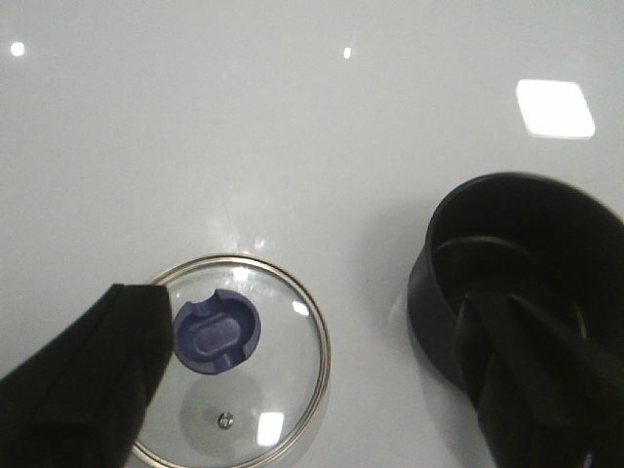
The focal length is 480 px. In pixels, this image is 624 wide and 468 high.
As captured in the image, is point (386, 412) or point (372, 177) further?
point (372, 177)

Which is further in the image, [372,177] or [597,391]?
[372,177]

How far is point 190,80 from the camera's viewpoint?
55.5 cm

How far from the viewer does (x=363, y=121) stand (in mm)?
541

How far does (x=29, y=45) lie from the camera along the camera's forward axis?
1.852 feet

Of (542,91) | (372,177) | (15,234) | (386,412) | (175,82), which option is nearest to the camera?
(386,412)

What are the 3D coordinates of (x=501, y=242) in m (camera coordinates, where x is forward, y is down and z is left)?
(0.455, 0.028, -0.179)

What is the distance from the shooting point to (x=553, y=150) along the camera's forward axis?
21.22 inches

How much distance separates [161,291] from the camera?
0.104 m

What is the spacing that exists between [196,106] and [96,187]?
0.466 feet

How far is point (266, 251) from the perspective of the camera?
17.17 inches

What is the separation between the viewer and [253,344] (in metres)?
0.333

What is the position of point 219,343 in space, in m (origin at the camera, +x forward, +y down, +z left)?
(0.332, 0.091, 0.064)

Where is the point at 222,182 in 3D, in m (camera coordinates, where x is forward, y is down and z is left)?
(0.475, -0.029, 0.089)

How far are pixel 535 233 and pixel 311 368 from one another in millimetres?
229

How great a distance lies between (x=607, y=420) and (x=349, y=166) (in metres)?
0.437

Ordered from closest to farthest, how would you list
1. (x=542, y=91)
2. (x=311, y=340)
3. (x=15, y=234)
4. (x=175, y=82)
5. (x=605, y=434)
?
(x=605, y=434) → (x=311, y=340) → (x=15, y=234) → (x=175, y=82) → (x=542, y=91)

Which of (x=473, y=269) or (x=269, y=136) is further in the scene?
(x=269, y=136)

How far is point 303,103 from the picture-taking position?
54.9cm

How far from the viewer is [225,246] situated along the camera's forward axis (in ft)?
1.429

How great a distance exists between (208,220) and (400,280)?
185 millimetres

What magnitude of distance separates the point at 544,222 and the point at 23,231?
0.454 m

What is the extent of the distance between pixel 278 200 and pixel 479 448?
0.268 meters
